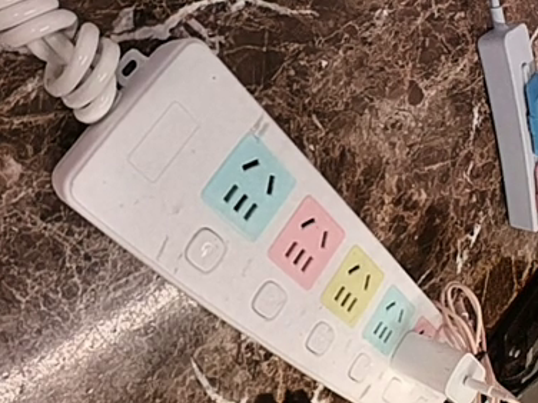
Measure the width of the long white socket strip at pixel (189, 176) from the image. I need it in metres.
It measures about 0.076 m.
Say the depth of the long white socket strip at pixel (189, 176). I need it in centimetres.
The long white socket strip at pixel (189, 176) sits about 18.2 cm away.
